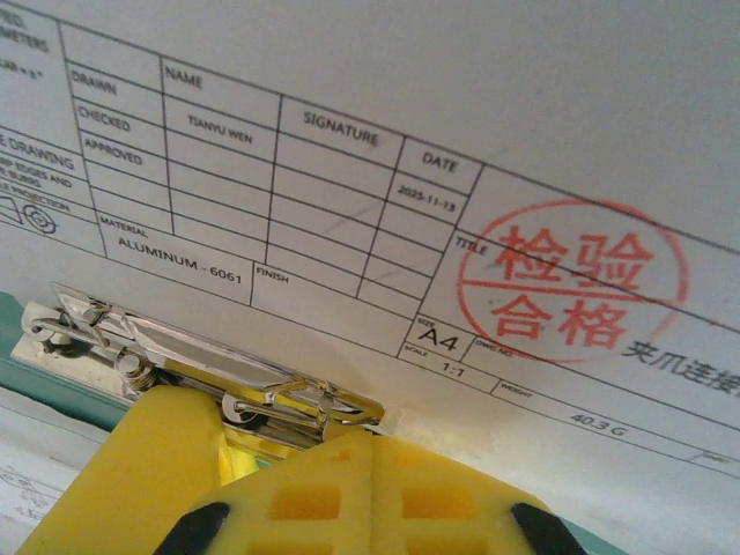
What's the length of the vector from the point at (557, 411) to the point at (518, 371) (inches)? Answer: Roughly 0.4 inches.
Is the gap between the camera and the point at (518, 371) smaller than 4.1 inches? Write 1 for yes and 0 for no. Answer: 1
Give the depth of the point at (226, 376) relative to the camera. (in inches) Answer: Roughly 3.3 inches.
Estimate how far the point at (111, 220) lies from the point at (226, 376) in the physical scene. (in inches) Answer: Roughly 1.3 inches.
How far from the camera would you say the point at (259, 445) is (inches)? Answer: Roughly 3.8 inches.
